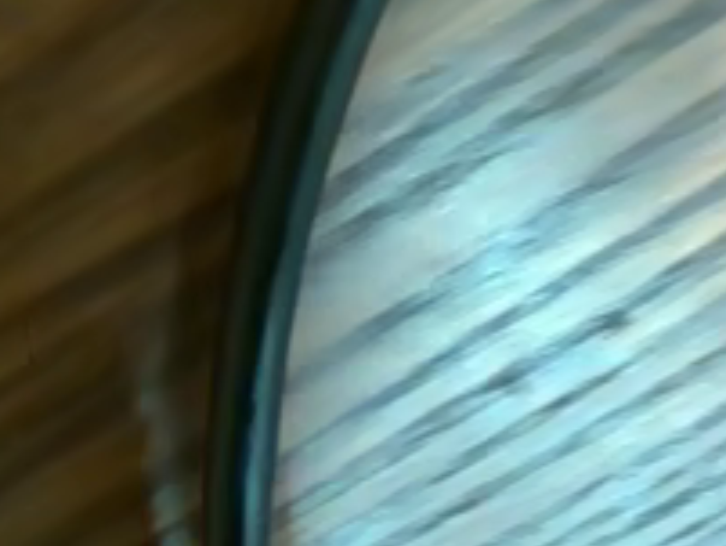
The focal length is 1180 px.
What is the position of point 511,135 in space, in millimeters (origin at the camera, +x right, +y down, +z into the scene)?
(9, -8, 74)

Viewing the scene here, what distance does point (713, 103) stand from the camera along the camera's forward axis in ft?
0.249

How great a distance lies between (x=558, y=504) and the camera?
0.091 m

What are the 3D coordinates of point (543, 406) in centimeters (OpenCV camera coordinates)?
(1.3, 1.0, 8.6)

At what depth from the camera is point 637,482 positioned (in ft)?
0.299

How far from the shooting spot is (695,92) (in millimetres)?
75

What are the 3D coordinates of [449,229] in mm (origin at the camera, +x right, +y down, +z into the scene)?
(5, -3, 76)

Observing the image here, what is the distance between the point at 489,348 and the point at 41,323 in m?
0.030

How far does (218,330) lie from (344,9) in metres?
0.023

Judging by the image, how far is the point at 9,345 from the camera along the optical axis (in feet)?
0.242

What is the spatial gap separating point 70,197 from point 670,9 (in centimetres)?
3.7

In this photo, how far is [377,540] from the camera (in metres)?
0.089

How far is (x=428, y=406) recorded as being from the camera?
0.083m

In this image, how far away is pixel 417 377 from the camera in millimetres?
82

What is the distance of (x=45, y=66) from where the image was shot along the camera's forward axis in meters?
0.065

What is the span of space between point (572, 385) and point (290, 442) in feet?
0.067
